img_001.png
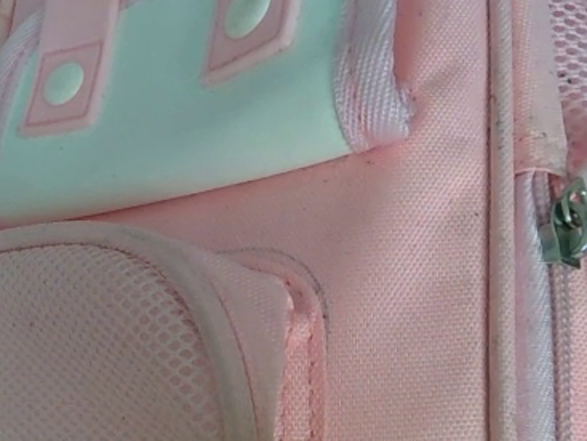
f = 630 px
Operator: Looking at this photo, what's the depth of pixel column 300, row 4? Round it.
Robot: 0.14 m
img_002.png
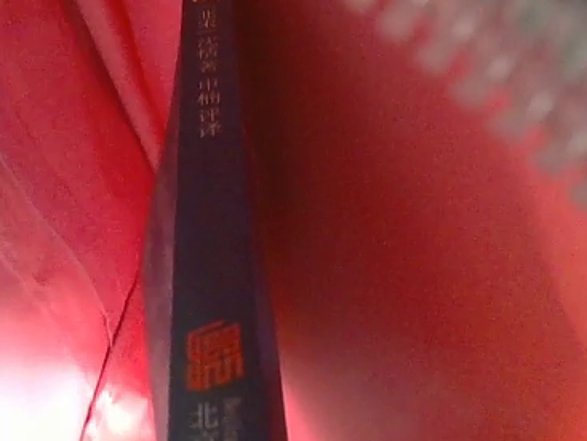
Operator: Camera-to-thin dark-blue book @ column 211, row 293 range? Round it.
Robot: 0.07 m
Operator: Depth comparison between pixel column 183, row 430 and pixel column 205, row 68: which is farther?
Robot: Pixel column 205, row 68
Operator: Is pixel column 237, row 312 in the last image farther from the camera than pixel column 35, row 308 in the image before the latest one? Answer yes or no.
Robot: No
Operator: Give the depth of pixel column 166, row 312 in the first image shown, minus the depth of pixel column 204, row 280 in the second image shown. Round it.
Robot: 0.02 m
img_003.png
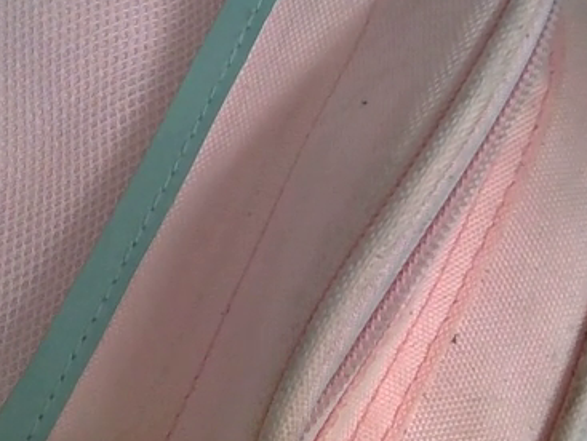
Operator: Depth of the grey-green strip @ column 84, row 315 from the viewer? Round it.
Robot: 0.12 m
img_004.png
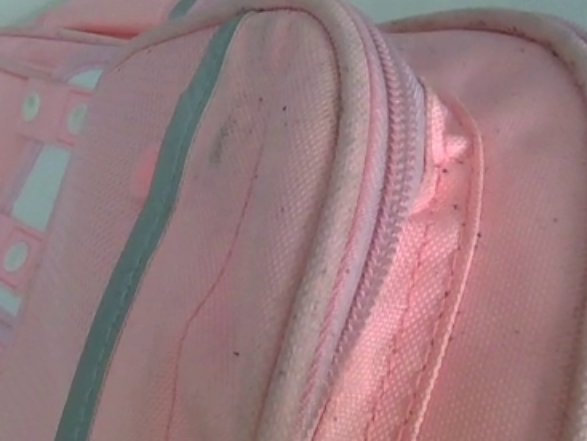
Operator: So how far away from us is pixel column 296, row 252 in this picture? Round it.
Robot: 0.09 m
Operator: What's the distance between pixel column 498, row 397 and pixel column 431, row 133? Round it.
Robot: 0.04 m
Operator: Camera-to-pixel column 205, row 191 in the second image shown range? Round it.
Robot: 0.08 m
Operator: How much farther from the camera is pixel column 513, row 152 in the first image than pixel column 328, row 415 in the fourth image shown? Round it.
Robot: 0.05 m
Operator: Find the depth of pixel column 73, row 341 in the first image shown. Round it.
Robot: 0.10 m
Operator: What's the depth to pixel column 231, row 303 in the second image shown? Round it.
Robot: 0.07 m
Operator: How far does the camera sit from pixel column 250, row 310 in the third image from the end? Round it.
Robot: 0.07 m
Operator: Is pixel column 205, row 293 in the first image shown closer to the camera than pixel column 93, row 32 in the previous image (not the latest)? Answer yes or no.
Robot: Yes
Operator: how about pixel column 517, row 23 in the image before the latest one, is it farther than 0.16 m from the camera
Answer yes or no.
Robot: No
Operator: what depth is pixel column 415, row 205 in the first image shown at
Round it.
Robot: 0.13 m
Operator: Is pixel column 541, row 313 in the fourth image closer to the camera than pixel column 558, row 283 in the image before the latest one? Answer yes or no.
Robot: Yes
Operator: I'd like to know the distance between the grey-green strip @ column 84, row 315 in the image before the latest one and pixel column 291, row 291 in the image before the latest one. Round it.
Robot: 0.04 m
